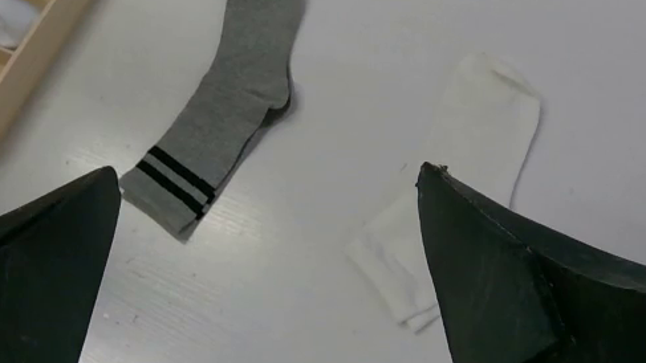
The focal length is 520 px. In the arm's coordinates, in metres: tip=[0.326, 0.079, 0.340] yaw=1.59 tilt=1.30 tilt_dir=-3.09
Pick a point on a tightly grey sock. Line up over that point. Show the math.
Tightly grey sock: at (177, 180)
Spot straight below the gripper: (324, 295)
Gap right in the image ≈ -0.138 m
Gap up in the image ≈ 0.105 m
Image right, in the arm's axes = (cos(yaw), sin(yaw)) = (cos(1.59), sin(1.59)) = (-0.019, 1.000)
Image up, in the arm's axes = (-sin(yaw), cos(yaw)) = (-1.000, -0.019)
Move = gap right * image right + gap up * image up = -0.138 * (-0.019, 1.000) + 0.105 * (-1.000, -0.019) = (-0.102, -0.140) m
Target = tip + move = (0.326, 0.079) + (-0.102, -0.140) = (0.224, -0.061) m
Length of the move = sqrt((-0.102)^2 + (-0.140)^2) = 0.173 m
Lined up before moving (within 0.02 m)? 0.173 >= 0.02, so no
